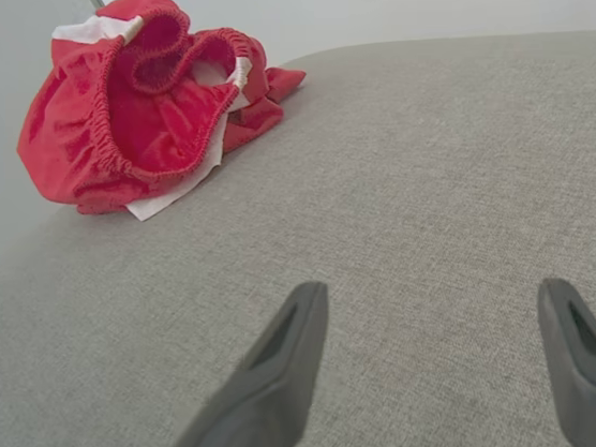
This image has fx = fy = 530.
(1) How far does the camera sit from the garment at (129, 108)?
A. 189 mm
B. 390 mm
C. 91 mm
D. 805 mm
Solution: B
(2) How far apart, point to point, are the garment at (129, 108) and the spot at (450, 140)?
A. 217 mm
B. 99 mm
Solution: A
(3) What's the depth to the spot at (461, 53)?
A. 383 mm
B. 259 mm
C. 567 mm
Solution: A
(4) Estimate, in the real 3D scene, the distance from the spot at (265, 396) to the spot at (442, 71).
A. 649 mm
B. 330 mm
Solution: B
